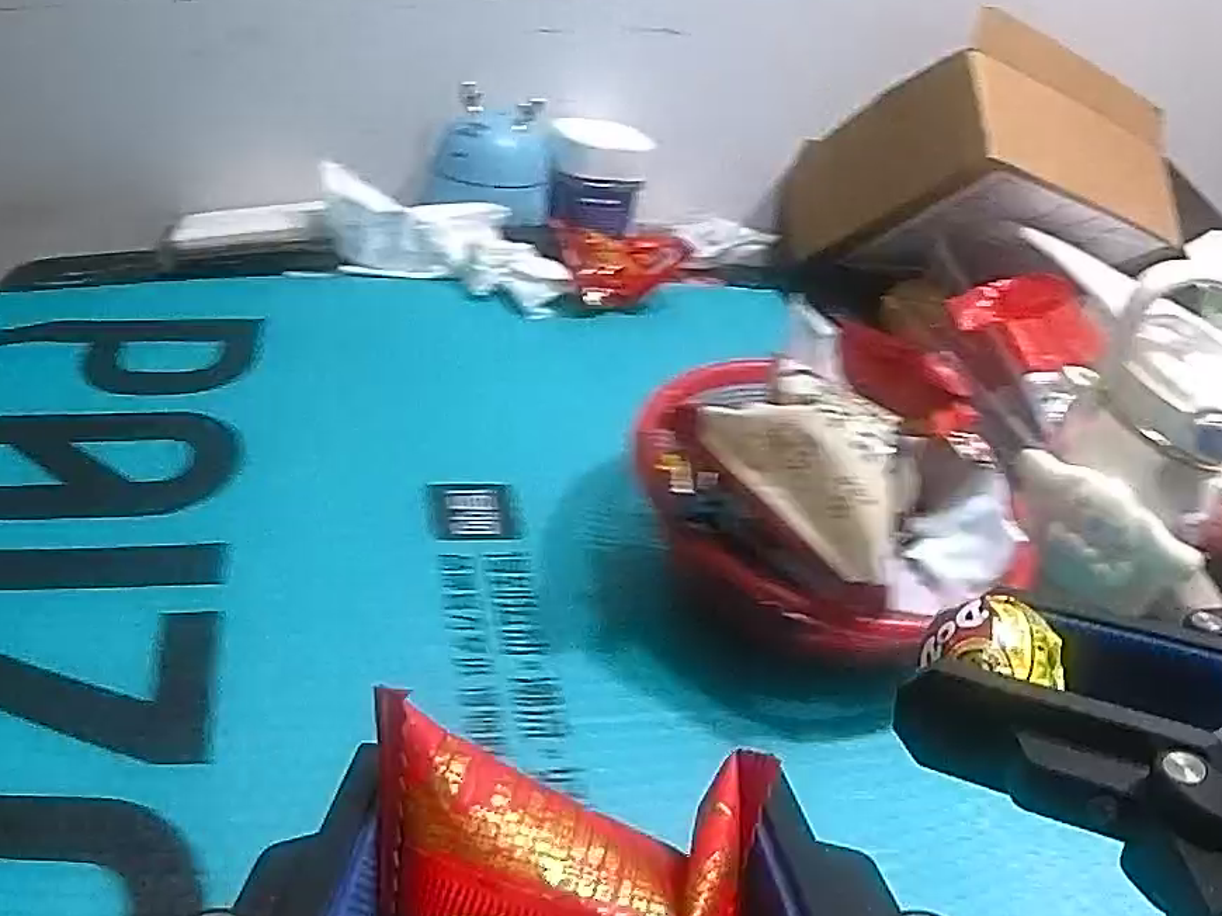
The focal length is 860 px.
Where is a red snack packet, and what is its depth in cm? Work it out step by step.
Location: (620, 273)
Endpoints: (566, 265), (671, 275)
Size in the image = sqrt((671 - 566)^2 + (275 - 265)^2) = 105 px
Real size ≈ 6.9 cm
Distance = focal length * real size / size in the image = 860 * 6.9 / 105 = 56.5 cm
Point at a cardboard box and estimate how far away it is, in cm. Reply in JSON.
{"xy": [1019, 134], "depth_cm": 45.2}
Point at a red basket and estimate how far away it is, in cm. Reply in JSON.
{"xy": [714, 571], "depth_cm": 30.2}
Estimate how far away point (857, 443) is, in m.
0.27
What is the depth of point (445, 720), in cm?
29.9
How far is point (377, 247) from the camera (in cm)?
53.8
